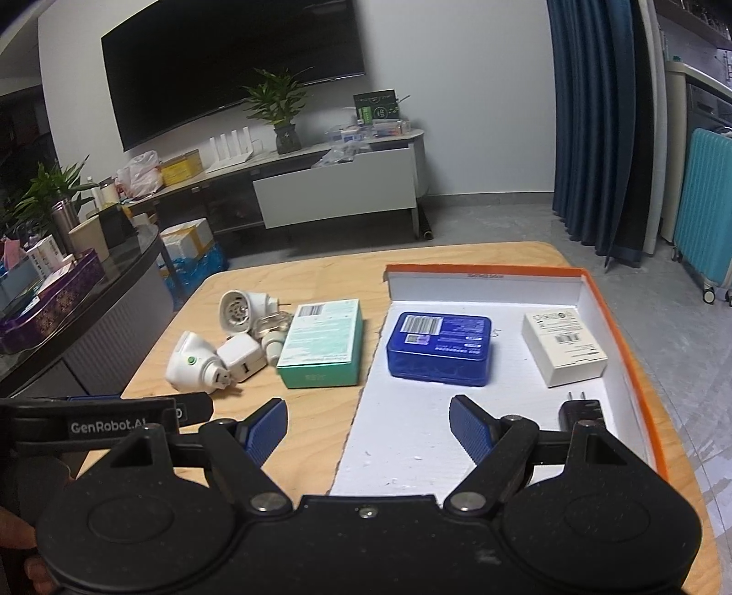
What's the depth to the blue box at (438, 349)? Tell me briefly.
I'd estimate 27.3 cm.
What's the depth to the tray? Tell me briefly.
I'd estimate 22.8 cm.
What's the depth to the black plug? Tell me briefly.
I'd estimate 21.0 cm.
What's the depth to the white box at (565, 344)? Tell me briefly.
I'd estimate 25.9 cm.
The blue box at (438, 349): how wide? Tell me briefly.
Looks like 8.5 cm.
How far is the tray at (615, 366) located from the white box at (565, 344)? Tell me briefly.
Roughly 5.0 cm.
